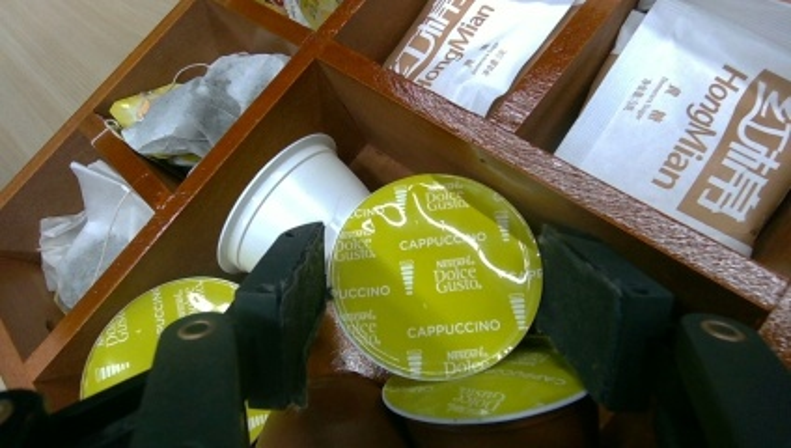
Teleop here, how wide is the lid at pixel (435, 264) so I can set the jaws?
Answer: About 4.4 cm
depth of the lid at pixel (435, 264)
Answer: About 10.0 cm
